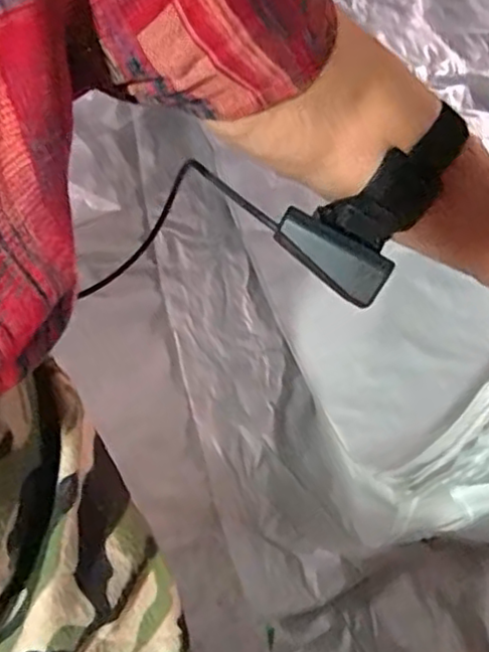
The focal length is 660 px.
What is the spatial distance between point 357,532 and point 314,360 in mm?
288

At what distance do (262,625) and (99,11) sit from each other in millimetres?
700

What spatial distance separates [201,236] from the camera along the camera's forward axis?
1179 millimetres

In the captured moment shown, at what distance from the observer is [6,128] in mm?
215

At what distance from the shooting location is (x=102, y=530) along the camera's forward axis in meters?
0.332

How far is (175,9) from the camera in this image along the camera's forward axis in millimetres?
245

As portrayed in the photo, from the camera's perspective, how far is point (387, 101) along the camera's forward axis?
0.328 meters

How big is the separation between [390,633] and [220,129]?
660 mm

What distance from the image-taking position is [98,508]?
0.341 metres

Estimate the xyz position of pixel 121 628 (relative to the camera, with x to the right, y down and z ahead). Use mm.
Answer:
(-60, 149, 321)

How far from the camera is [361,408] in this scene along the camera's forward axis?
942 mm

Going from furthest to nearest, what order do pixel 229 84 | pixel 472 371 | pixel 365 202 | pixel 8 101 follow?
1. pixel 472 371
2. pixel 365 202
3. pixel 229 84
4. pixel 8 101

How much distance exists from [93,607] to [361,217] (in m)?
0.238

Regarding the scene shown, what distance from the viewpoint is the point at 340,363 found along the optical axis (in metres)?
1.010

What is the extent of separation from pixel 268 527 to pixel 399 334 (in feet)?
1.283

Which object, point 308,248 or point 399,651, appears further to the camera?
point 399,651

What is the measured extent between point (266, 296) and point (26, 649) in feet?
2.769

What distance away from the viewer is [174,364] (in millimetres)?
998

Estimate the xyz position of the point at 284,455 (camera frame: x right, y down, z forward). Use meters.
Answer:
(0.057, 0.184, 0.924)

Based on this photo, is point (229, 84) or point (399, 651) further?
point (399, 651)

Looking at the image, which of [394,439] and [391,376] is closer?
[394,439]

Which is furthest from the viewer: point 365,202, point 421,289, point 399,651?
point 421,289

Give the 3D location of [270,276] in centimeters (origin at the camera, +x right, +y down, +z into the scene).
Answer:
(4.4, -8.2, 111.4)
